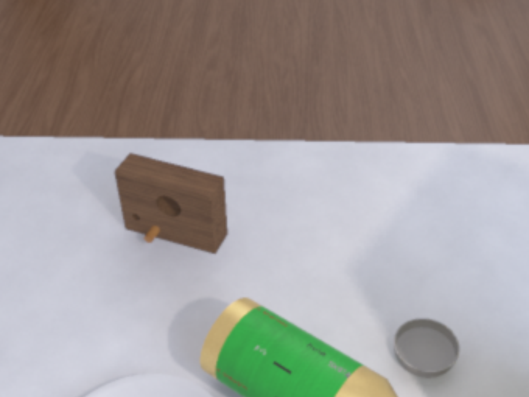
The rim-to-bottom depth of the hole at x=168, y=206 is 1.1 cm.
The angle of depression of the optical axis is 42°.
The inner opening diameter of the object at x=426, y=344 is 5.1 cm.
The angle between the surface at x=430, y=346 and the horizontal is 0°.
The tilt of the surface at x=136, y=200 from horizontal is 90°.
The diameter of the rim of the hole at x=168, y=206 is 2.4 cm.
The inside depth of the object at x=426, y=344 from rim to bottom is 0.9 cm.
